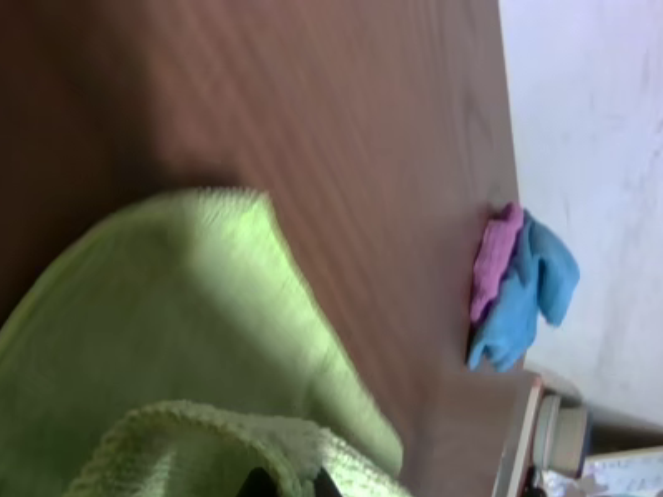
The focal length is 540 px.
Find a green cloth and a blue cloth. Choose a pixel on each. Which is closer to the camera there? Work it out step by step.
Green cloth: pixel (198, 316), depth ≈ 18.0 cm
Blue cloth: pixel (542, 276), depth ≈ 53.2 cm
Compare the depths: 18.0 < 53.2
Closer to the camera: green cloth
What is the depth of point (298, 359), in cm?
24.2
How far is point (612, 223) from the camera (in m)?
0.69
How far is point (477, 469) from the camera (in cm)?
74.2
